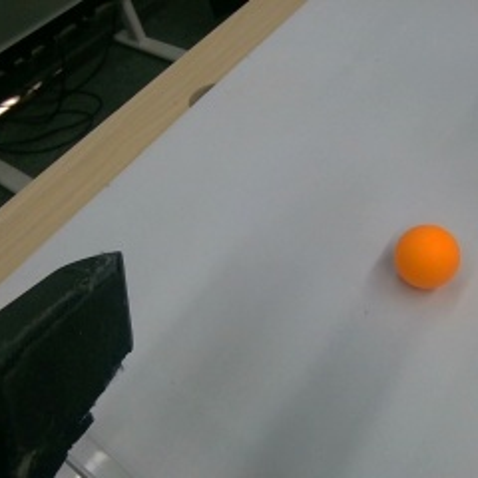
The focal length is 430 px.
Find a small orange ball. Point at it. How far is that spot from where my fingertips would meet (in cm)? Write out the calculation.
Where the fingertips would meet: pixel (342, 263), depth ≈ 11.2 cm
Small orange ball: pixel (427, 253), depth ≈ 25.3 cm
Ahead = object depth − fingertip depth = 25.3 − 11.2 = 14.1 cm
Right of the fingertips ≈ 6.3 cm
Down from the fingertips ≈ 0.3 cm
Distance = √(ahead² + right² + down²) = √(14.1² + 6.3² + 0.3²) = 15.4 cm
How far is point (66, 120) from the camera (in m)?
1.499
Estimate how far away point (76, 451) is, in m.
0.243
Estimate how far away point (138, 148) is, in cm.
40.2
